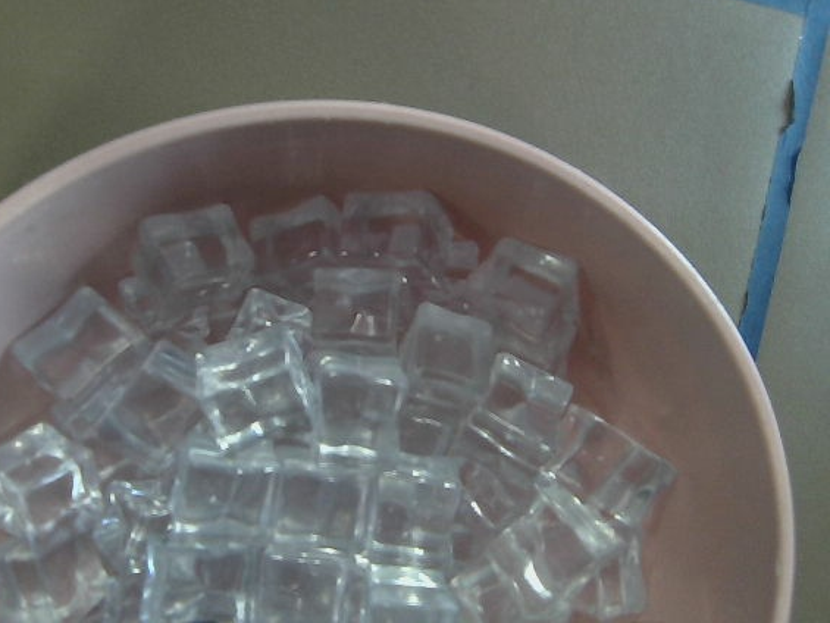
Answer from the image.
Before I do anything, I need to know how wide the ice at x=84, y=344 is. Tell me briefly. The estimated width of the ice at x=84, y=344 is 2.6 centimeters.
